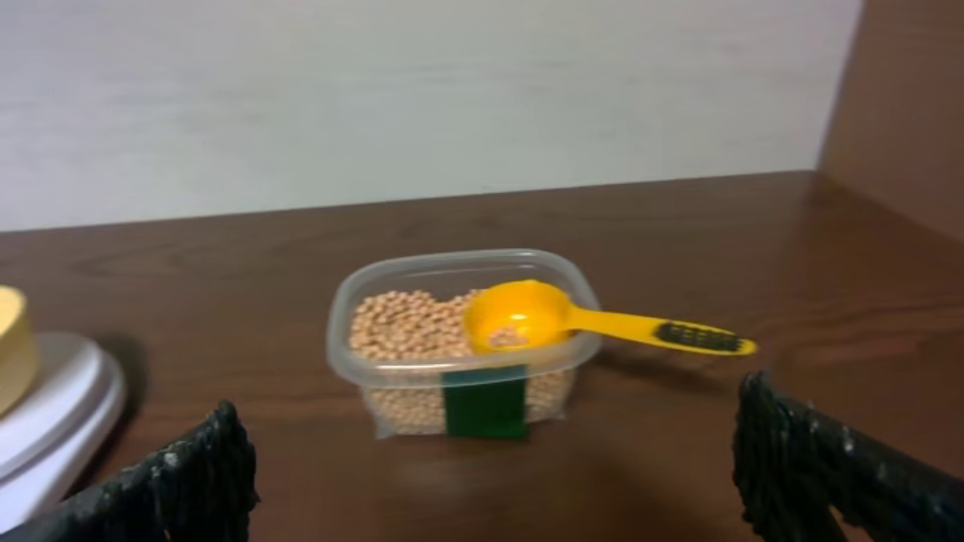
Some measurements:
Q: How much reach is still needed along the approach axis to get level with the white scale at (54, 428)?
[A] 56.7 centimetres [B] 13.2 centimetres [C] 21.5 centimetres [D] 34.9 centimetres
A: B
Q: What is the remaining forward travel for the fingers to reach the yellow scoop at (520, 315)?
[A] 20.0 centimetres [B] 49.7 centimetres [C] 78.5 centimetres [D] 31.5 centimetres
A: A
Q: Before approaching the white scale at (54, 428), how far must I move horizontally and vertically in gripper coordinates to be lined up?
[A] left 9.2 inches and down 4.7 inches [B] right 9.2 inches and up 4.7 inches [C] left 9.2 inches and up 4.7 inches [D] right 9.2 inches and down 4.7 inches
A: A
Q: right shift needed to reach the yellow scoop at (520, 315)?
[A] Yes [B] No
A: A
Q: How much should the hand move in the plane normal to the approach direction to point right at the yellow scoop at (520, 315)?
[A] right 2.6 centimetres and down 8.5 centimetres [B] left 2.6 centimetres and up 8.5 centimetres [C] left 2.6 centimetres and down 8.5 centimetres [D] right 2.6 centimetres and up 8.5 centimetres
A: A
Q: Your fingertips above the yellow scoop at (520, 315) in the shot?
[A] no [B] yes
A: A
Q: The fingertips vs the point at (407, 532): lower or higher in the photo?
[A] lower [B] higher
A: B
